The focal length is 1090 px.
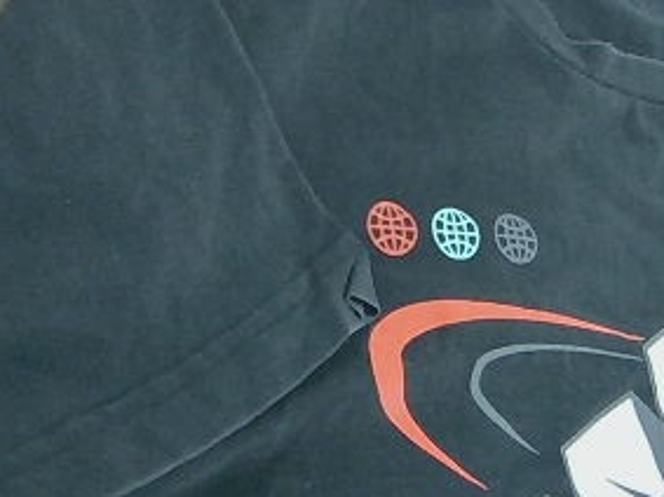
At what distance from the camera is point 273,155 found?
0.323 m

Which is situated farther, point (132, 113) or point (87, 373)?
point (132, 113)

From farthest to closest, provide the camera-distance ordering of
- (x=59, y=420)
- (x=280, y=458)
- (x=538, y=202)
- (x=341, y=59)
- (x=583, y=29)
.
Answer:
(x=583, y=29) → (x=538, y=202) → (x=341, y=59) → (x=280, y=458) → (x=59, y=420)

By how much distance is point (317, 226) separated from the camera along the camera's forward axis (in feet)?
1.064

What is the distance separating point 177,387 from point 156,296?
0.025 metres

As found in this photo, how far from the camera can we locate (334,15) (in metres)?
0.344

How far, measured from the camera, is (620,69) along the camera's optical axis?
15.59 inches

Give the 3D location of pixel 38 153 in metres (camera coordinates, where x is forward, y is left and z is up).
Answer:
(0.289, 0.078, 0.025)

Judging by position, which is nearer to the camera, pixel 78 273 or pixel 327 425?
pixel 78 273

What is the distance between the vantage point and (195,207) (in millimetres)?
308

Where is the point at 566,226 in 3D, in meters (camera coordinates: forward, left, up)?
(0.372, -0.080, 0.008)

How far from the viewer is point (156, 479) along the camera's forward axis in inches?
11.17

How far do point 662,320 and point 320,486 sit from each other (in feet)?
0.484

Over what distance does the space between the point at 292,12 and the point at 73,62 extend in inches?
2.89

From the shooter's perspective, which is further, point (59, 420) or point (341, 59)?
point (341, 59)

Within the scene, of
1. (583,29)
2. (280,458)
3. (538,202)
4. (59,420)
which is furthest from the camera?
(583,29)

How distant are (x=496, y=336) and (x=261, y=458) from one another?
0.297ft

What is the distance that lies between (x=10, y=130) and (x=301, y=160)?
86 mm

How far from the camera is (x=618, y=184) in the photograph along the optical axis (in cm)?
38.8

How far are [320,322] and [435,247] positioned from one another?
51 millimetres

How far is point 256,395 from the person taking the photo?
0.301 meters

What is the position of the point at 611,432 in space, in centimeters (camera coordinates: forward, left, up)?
(36.1, -9.2, -6.1)

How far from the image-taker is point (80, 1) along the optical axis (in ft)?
0.986
